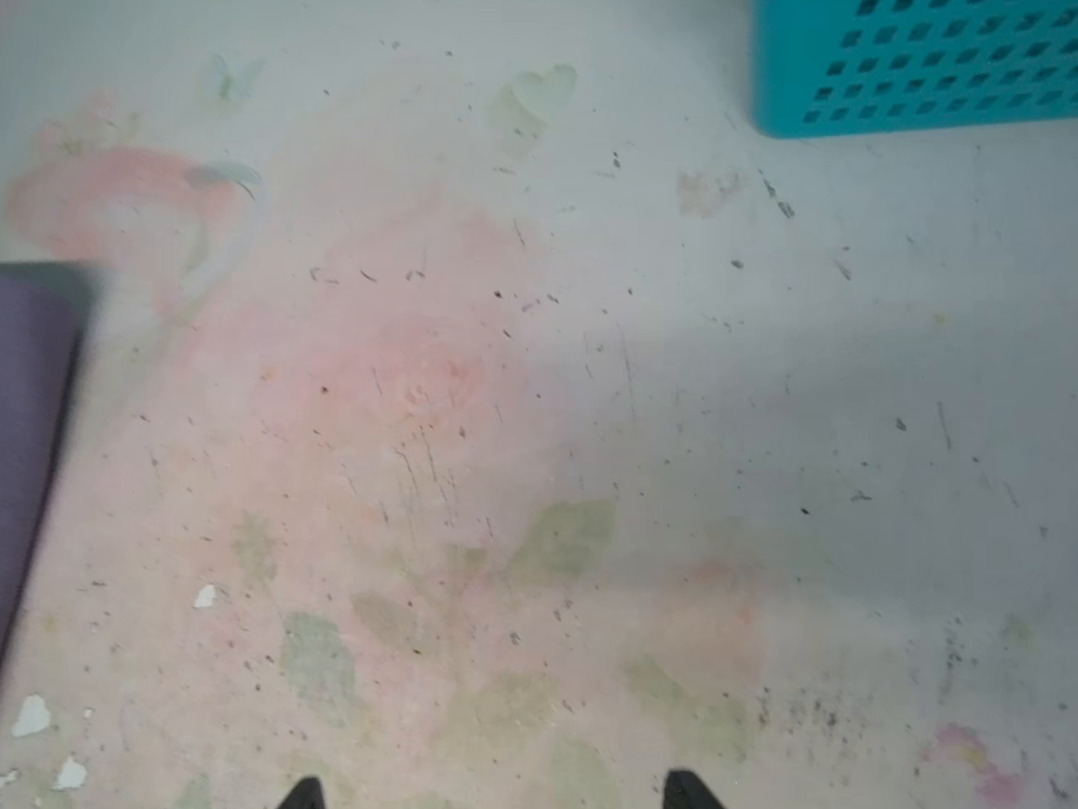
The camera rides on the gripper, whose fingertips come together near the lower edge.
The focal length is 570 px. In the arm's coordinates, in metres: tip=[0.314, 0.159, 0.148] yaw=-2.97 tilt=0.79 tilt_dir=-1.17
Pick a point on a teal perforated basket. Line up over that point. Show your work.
Teal perforated basket: pixel (904, 42)
Where the gripper would land: (563, 717)
Error right in the image ≈ 0.132 m
Error up in the image ≈ 0.214 m
Image right, in the arm's axes = (cos(yaw), sin(yaw)) = (cos(-2.97), sin(-2.97)) = (-0.985, -0.171)
Image up, in the arm's axes = (-sin(yaw), cos(yaw)) = (0.171, -0.985)
Move = error right × image right + error up × image up = 0.132 × (-0.985, -0.171) + 0.214 × (0.171, -0.985) = (-0.093, -0.233) m
Target = tip + move = (0.314, 0.159) + (-0.093, -0.233) = (0.221, -0.074) m
Length of the move = √((-0.093)² + (-0.233)²) = 0.251 m
Lined up already (within 0.02 m)? 0.251 ≥ 0.02, so no
